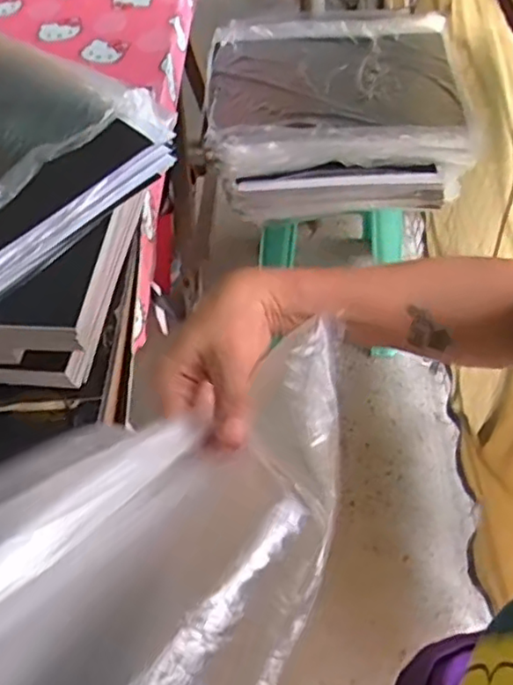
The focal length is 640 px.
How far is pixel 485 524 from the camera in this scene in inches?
52.65

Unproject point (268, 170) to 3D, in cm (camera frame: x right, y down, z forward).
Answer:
(2.4, -33.3, 121.9)

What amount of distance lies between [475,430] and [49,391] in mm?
914

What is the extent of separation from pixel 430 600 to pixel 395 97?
1.107m

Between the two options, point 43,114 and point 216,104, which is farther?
point 216,104

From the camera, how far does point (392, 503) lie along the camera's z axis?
61.97 inches

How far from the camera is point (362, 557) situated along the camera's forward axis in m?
1.514

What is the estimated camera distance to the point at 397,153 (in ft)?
4.059

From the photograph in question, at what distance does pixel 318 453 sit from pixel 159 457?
3.64 inches

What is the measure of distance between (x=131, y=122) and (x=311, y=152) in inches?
22.79

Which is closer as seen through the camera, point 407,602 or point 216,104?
point 216,104

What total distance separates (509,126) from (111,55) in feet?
2.303

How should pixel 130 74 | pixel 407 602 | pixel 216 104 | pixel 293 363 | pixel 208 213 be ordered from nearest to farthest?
pixel 293 363 → pixel 130 74 → pixel 216 104 → pixel 407 602 → pixel 208 213

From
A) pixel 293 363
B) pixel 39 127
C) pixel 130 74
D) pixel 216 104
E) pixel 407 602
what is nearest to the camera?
pixel 293 363

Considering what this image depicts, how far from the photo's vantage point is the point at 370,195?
48.15 inches

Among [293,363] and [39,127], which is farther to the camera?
[39,127]

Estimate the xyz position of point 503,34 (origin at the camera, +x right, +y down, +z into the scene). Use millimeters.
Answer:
(419, -520, 1036)

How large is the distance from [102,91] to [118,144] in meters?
0.068

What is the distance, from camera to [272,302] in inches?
17.18

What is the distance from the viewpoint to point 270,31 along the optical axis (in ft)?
4.677

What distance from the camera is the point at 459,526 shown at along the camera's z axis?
1.541 meters

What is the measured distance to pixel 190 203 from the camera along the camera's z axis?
1.785 m

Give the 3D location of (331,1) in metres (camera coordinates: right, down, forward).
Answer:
(0.248, -1.130, 2.030)
